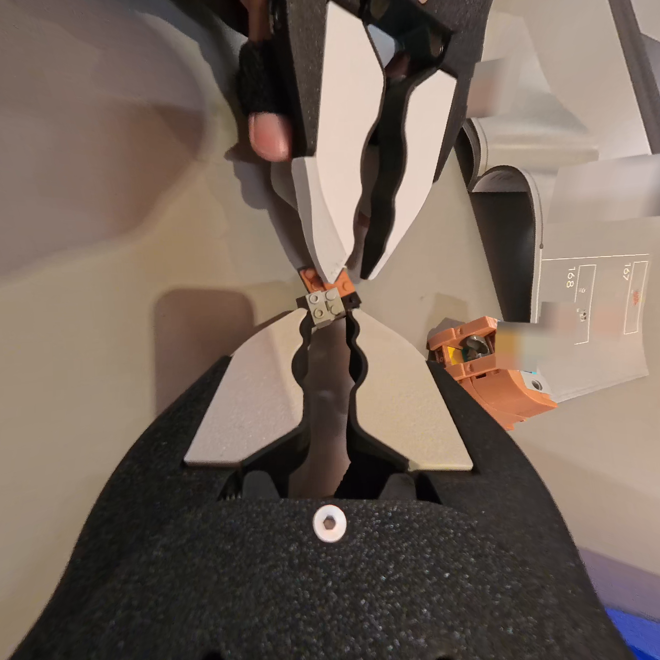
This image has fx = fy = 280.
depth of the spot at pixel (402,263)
Approximately 18.4 cm

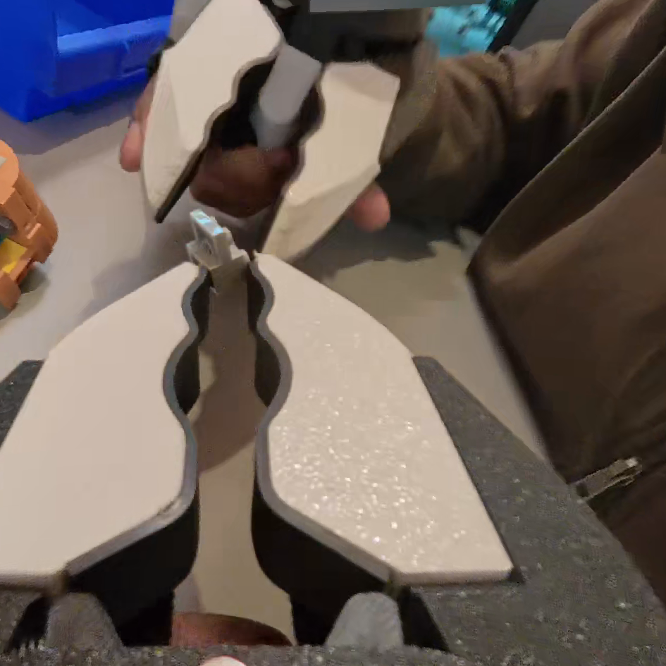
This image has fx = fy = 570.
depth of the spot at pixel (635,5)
Approximately 37.1 cm

